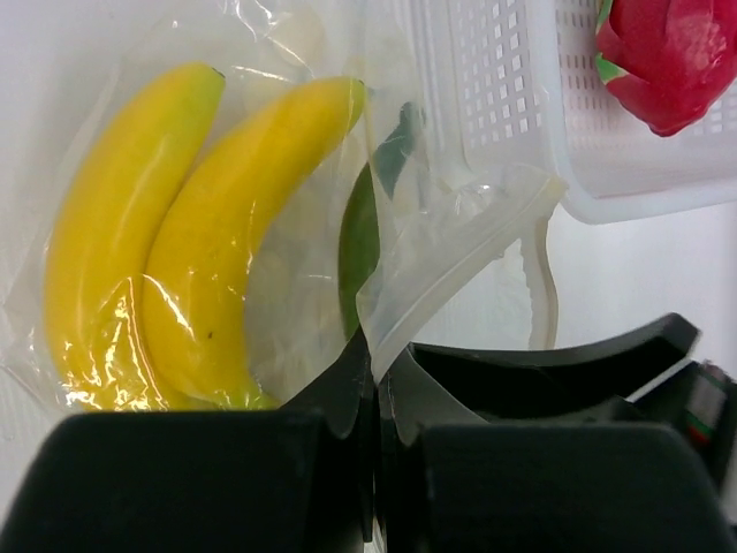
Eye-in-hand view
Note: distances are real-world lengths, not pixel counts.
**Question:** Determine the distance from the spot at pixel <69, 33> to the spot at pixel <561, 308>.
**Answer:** 35.9cm.

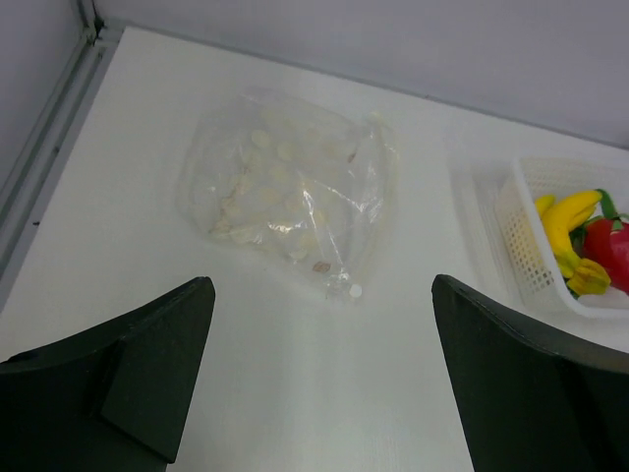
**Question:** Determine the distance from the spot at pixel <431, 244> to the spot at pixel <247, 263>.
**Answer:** 27.8cm.

